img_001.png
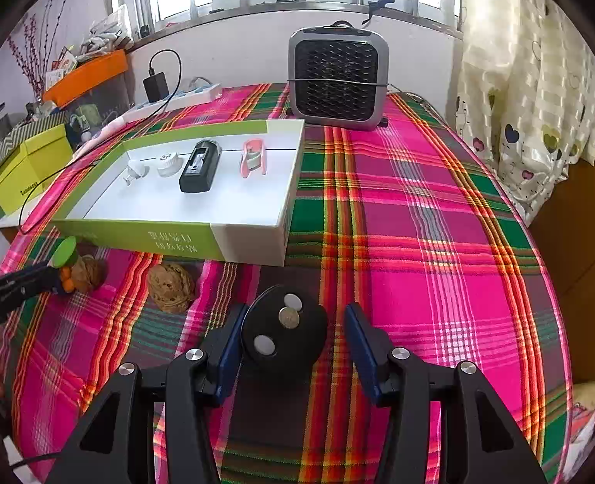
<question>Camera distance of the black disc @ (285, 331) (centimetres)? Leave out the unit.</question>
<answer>10.1</answer>
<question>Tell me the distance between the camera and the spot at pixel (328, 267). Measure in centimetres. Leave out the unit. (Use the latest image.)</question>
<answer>14.5</answer>
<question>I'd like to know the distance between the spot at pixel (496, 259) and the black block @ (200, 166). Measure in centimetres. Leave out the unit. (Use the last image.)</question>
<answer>25.9</answer>
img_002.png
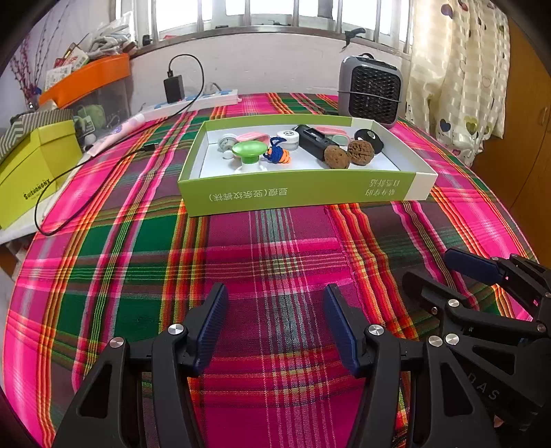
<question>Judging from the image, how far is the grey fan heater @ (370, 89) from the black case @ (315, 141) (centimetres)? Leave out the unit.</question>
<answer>18.0</answer>
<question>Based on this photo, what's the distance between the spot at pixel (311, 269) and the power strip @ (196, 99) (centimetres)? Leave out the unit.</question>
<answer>45.1</answer>
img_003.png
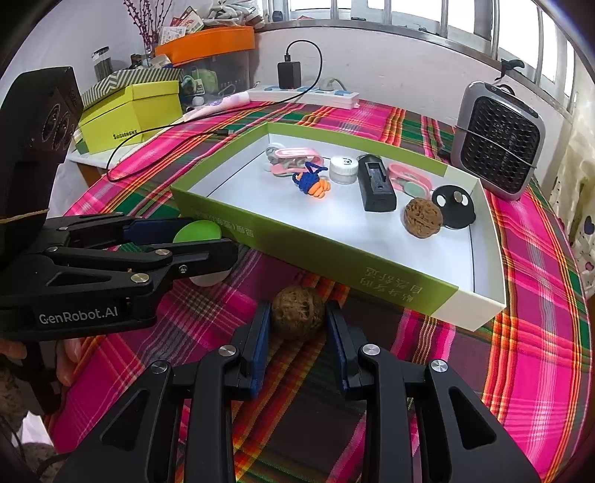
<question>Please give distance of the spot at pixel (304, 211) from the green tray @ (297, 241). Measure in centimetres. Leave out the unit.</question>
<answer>6.1</answer>
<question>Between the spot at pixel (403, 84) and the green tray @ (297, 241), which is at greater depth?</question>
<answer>spot at pixel (403, 84)</answer>
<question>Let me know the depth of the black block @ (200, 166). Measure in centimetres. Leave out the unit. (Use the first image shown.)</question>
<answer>18.9</answer>
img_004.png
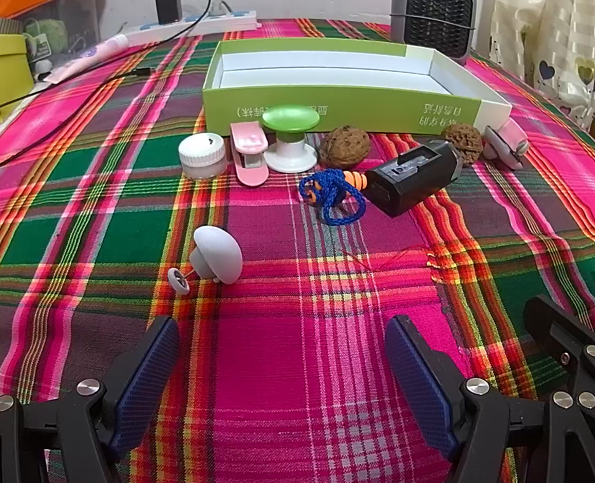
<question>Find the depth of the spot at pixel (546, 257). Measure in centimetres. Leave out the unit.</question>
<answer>14.7</answer>
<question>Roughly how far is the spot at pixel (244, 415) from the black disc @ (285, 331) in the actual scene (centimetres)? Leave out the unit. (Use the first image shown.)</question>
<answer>4.9</answer>
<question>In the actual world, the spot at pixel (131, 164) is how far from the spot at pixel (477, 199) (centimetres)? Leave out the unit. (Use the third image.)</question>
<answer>45.9</answer>
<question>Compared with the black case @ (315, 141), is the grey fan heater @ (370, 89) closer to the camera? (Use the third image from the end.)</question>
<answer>nope</answer>
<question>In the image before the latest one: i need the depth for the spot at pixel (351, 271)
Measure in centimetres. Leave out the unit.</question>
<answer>12.4</answer>
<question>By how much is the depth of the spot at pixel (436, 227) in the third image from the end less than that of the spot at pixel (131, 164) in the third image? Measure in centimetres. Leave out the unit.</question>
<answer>11.8</answer>
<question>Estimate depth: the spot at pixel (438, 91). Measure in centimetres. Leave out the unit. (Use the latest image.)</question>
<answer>28.9</answer>
